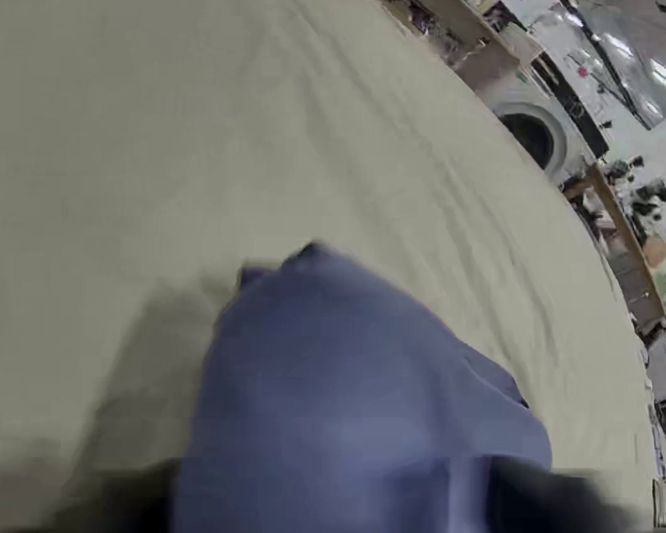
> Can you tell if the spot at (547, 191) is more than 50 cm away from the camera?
yes
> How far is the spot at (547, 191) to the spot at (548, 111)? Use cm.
65.8 cm
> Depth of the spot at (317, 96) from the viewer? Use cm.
26.2 cm
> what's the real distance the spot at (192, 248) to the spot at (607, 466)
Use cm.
56.2 cm
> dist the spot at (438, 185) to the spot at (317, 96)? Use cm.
14.0 cm
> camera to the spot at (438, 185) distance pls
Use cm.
32.5 cm
